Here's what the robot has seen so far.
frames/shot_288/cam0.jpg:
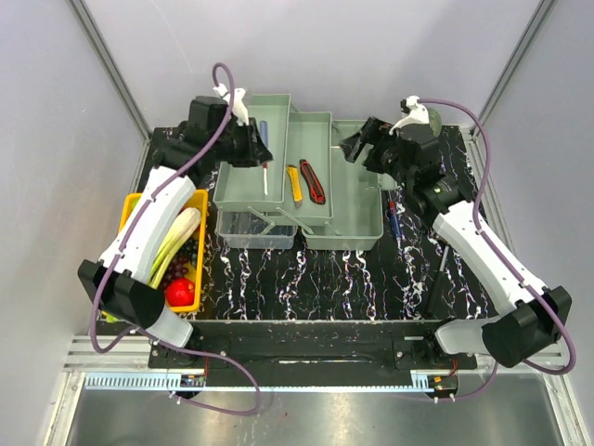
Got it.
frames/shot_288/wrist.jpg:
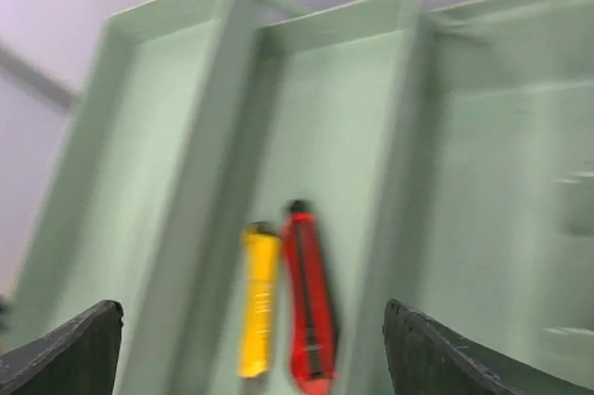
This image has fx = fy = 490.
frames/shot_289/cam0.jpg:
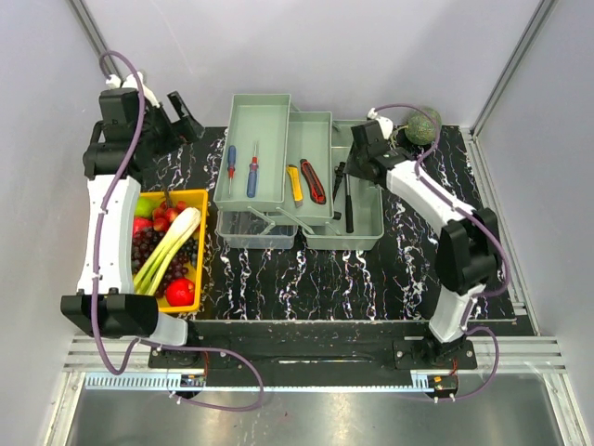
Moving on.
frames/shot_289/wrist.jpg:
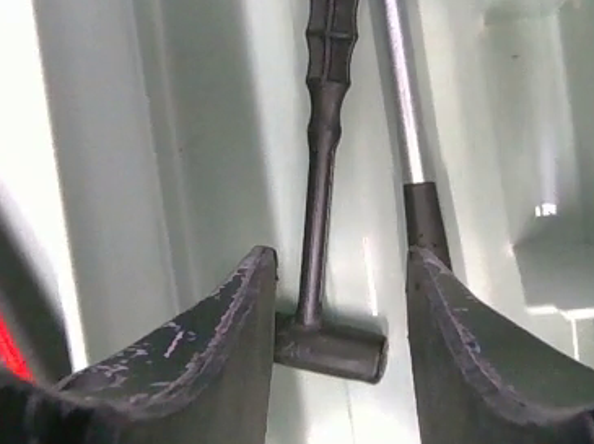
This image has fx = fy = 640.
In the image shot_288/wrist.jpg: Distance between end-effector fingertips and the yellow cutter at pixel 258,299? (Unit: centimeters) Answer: 23.3 cm
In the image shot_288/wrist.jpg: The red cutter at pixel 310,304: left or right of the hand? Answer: right
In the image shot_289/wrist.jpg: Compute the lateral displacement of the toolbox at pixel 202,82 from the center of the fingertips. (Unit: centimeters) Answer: left: 6.9 cm
